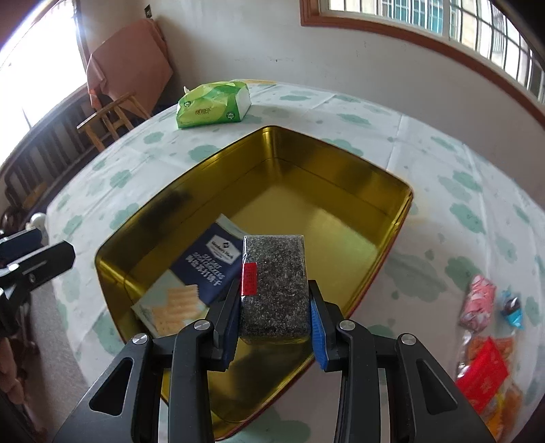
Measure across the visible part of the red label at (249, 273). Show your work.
True span ≈ 1.8 cm
Edge pixels: (249, 262), (249, 295)
Span in pixels = 295 - 262 = 33 px
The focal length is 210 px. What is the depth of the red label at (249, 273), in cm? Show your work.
Distance = focal length × true span / span in pixels = 210 × 1.8 / 33 = 11.5 cm
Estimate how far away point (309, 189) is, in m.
0.226
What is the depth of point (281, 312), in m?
0.098
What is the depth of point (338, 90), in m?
0.949
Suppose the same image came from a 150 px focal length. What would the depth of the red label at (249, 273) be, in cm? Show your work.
Distance = focal length × true span / span in pixels = 150 × 1.8 / 33 = 8.2 cm
